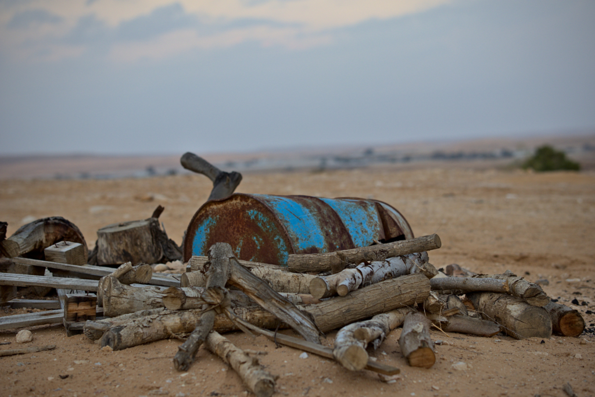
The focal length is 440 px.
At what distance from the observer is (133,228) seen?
540 centimetres

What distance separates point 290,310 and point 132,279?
4.51ft

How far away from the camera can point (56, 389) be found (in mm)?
2658

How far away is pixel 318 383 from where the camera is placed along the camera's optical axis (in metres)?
2.69

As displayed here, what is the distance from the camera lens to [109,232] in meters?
5.31

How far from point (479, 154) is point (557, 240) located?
41.1 m

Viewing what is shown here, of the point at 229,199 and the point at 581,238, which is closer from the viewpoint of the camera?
the point at 229,199

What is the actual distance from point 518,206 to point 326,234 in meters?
9.12

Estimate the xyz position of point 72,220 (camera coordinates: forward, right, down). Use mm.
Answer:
(9586, -4909, 470)

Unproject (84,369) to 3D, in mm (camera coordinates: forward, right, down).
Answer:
(2875, -1396, 1120)

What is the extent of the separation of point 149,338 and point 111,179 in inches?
737

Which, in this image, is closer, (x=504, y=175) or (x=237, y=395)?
(x=237, y=395)

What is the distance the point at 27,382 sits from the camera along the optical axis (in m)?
2.73

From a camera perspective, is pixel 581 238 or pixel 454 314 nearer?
pixel 454 314

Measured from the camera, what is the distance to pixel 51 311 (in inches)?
144

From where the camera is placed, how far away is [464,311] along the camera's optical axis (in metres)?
3.73

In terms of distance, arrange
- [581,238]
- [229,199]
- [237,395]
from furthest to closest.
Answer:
[581,238] > [229,199] > [237,395]

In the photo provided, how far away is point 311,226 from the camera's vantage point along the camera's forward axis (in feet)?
13.8

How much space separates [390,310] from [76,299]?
244 centimetres

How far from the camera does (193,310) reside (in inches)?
128

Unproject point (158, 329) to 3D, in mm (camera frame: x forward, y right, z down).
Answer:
(3166, -1001, 948)

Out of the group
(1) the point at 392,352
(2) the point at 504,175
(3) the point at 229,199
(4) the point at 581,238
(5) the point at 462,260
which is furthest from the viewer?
(2) the point at 504,175

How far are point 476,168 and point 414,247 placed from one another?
25.4 meters
